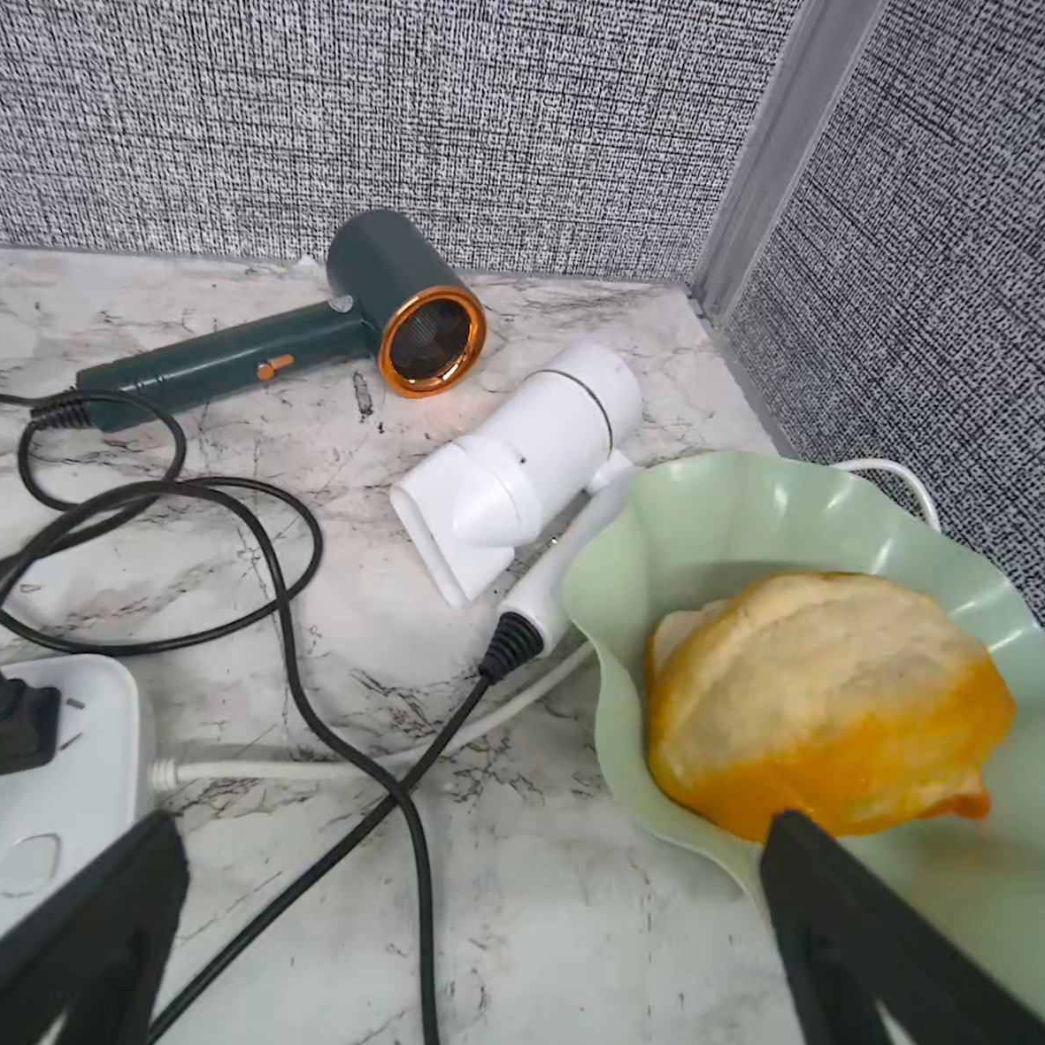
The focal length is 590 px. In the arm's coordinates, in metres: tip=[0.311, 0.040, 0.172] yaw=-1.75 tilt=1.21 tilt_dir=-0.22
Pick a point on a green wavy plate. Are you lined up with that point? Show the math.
Green wavy plate: pixel (616, 551)
Where the gripper would land if it went straight down: (423, 990)
Gap right in the image: about 0.075 m
Gap up in the image: about 0.150 m
Image right, in the arm's axes = (cos(yaw), sin(yaw)) = (cos(-1.75), sin(-1.75)) = (-0.178, -0.984)
Image up, in the arm's axes = (-sin(yaw), cos(yaw)) = (0.984, -0.178)
Move = gap right * image right + gap up * image up = 0.075 * (-0.178, -0.984) + 0.150 * (0.984, -0.178) = (0.134, -0.100) m
Goal = tip + move = (0.311, 0.040) + (0.134, -0.100) = (0.445, -0.060) m
Distance to move = sqrt(0.134^2 + (-0.100)^2) = 0.167 m
Lined up (within 0.02 m)? 0.167 >= 0.02, so no
